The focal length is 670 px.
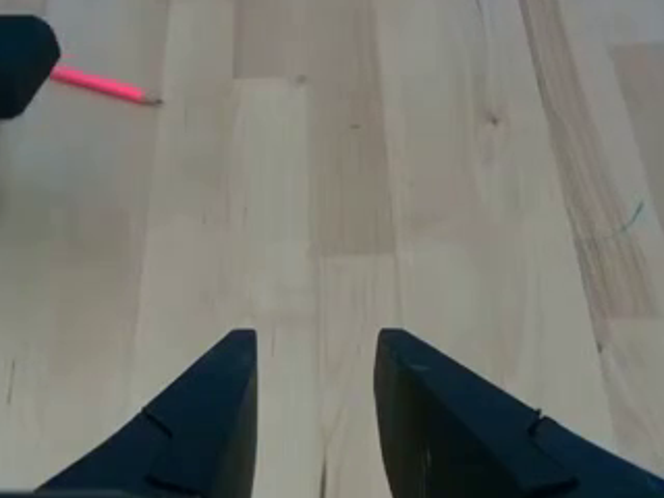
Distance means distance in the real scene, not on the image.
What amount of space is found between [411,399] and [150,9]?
0.449 metres

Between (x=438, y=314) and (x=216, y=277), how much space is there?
0.121m

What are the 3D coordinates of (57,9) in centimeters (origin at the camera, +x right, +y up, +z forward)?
(-20.1, 17.5, 47.1)

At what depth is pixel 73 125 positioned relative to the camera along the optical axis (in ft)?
1.380

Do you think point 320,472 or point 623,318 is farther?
point 623,318

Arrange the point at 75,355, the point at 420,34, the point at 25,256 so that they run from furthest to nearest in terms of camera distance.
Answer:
1. the point at 420,34
2. the point at 25,256
3. the point at 75,355

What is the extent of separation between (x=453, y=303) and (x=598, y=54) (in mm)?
199

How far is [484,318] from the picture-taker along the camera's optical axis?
1.177 ft

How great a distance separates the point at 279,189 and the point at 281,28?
0.428ft

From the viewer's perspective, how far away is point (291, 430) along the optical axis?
33.1 cm

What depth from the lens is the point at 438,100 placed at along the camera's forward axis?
426 mm

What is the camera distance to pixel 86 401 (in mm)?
336

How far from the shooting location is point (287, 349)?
1.150ft

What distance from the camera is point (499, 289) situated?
1.202 ft

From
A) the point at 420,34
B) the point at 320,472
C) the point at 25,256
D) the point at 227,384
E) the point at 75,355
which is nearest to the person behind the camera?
the point at 227,384

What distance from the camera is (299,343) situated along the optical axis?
1.154ft

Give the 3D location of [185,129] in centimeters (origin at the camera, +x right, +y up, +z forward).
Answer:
(-9.3, 7.5, 41.8)

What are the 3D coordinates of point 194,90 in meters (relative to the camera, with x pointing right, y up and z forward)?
(-0.091, 0.104, 0.433)

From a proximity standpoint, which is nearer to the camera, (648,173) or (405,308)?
(405,308)

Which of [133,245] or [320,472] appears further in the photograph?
[133,245]

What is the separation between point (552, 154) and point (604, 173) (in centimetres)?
3.0

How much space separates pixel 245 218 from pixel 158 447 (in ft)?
1.067

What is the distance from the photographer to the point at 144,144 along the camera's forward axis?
1.356 ft
